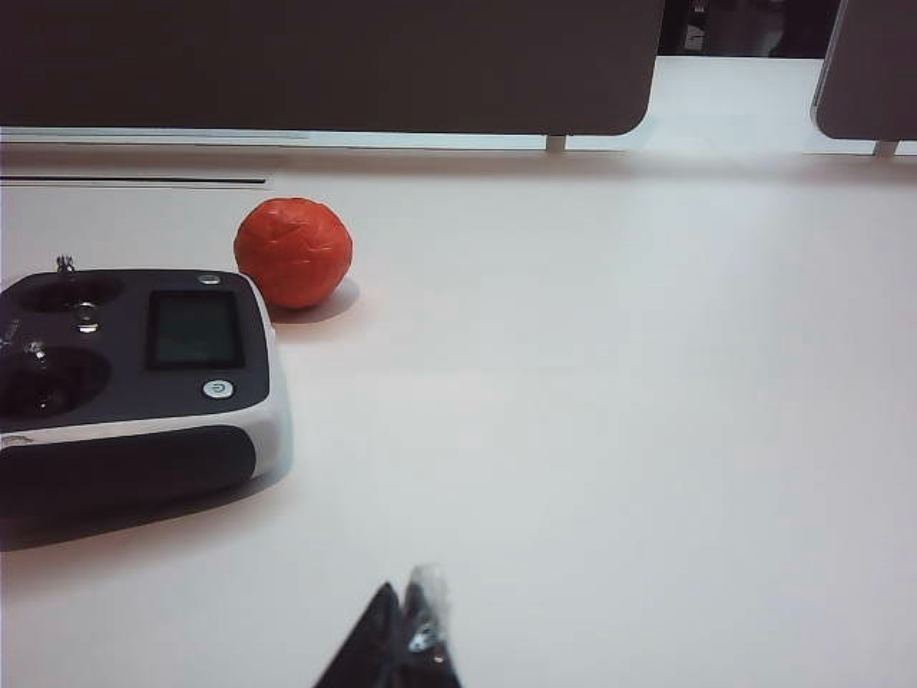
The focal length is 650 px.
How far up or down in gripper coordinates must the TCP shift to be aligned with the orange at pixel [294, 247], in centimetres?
For the arm to point straight at the orange at pixel [294, 247], its up/down shift in gripper coordinates is 8.4 centimetres down.
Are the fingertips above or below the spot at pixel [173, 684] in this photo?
The fingertips appear above the spot at pixel [173, 684] in the photo.
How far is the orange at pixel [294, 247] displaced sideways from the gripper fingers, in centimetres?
10.7 centimetres to the left to line up with the orange at pixel [294, 247].
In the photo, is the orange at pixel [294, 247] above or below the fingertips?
In the photo, the orange at pixel [294, 247] is above the fingertips.
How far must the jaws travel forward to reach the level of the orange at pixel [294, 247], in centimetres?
Roughly 32.1 centimetres.
